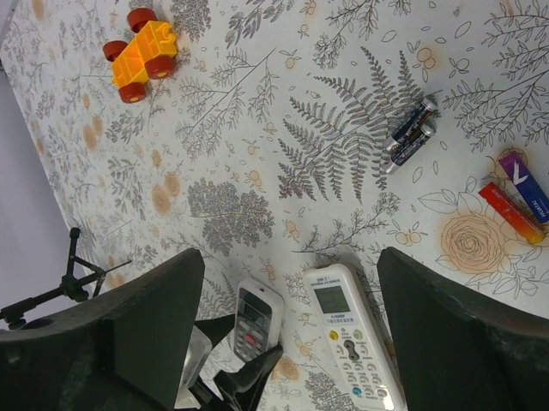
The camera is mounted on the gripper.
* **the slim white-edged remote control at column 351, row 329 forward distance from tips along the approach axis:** 0.04 m
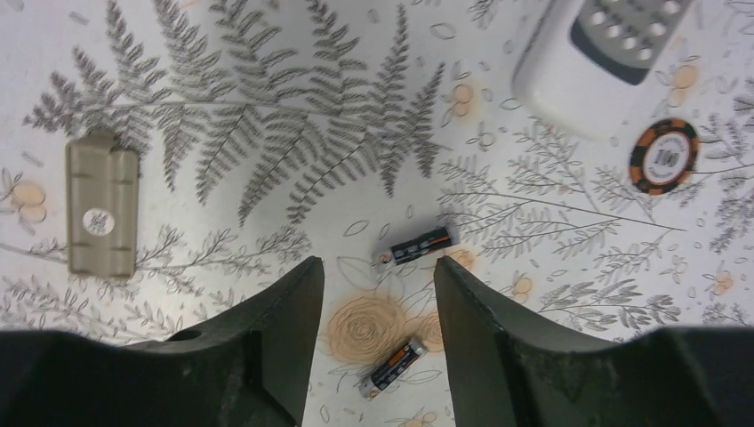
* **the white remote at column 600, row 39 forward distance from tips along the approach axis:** 0.07 m
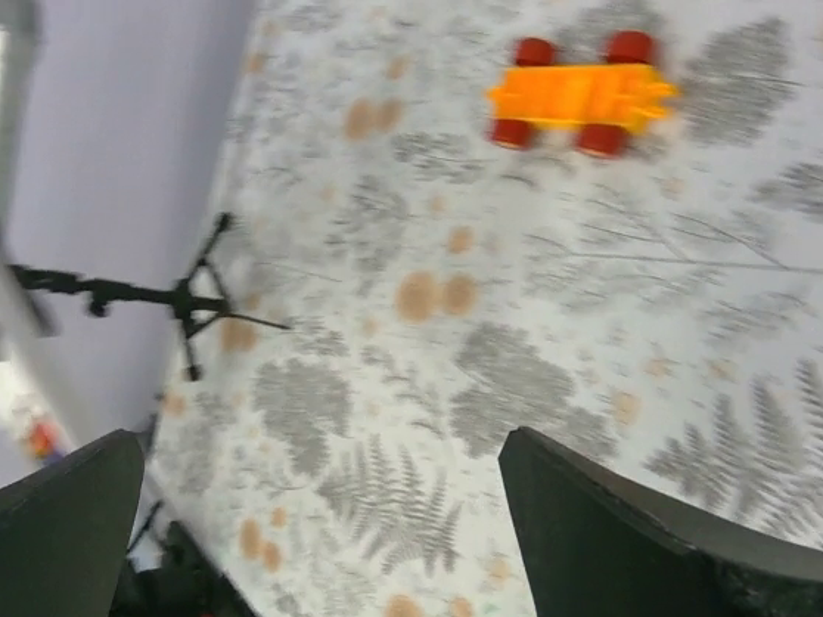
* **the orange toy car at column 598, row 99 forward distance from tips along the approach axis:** 0.25 m
